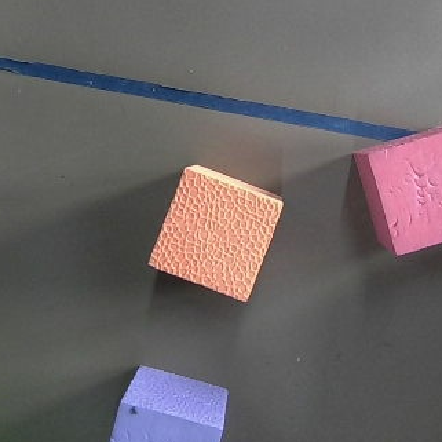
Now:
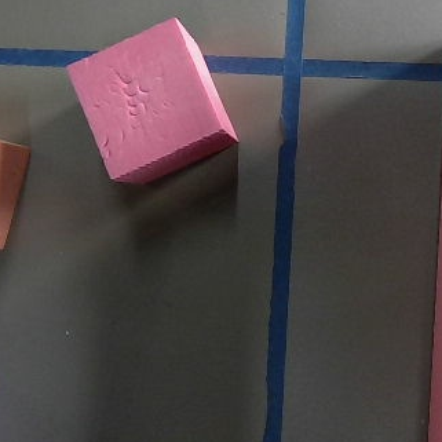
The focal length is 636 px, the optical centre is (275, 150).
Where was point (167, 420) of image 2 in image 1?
[376, 439]
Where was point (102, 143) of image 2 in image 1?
[392, 224]
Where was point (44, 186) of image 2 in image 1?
[291, 232]
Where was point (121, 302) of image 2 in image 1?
[348, 338]
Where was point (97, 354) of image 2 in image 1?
[322, 379]
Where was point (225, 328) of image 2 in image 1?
[433, 369]
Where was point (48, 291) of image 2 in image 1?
[286, 322]
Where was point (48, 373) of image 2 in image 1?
[279, 391]
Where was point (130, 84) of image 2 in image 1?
[421, 177]
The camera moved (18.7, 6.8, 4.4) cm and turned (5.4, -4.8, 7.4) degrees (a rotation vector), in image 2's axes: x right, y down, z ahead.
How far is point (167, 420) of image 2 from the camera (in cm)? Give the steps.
In image 1: (376, 439)
Lens distortion: small
Corrected for the turn = (376, 439) rotated by (-5.4, 4.8, -7.4) degrees = (481, 501)
Parallax in x = 481 - 167 = 314 px
Pixels from centre = 481 - 275 = 206 px
Depth = (focal length * move right - pixels from centre * move ahead) / parallax = (636 * 18.7 - 206 * 4.4) / 314 = (11893.2 - 906.4) / 314 = 10986.8 / 314 = 35.0 cm
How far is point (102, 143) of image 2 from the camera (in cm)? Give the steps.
In image 1: (392, 224)
Lens distortion: small
Corrected for the turn = (392, 224) rotated by (-5.4, 4.8, -7.4) degrees = (463, 268)
Parallax in x = 463 - 102 = 361 px
Pixels from centre = 463 - 275 = 188 px
Depth = (focal length * move right - pixels from centre * move ahead) / parallax = (636 * 18.7 - 188 * 4.4) / 361 = (11893.2 - 827.2) / 361 = 11066 / 361 = 30.7 cm
